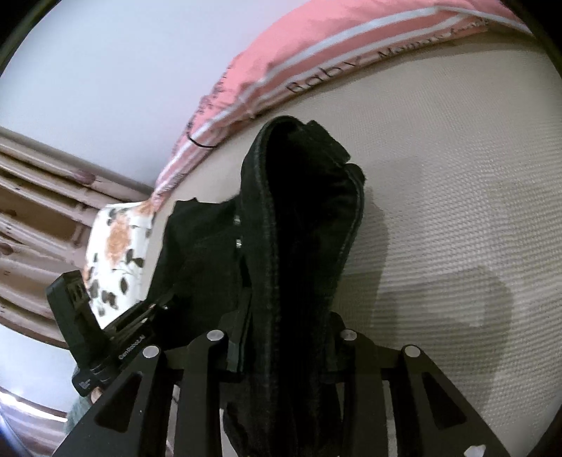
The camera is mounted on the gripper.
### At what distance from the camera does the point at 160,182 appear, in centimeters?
about 49.2cm

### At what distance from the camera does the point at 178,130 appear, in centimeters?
about 55.6cm

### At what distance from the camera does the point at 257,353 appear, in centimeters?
about 7.3cm

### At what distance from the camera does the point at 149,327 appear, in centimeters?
about 16.2cm

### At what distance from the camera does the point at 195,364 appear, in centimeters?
about 6.2cm

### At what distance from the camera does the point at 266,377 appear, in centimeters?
about 6.6cm

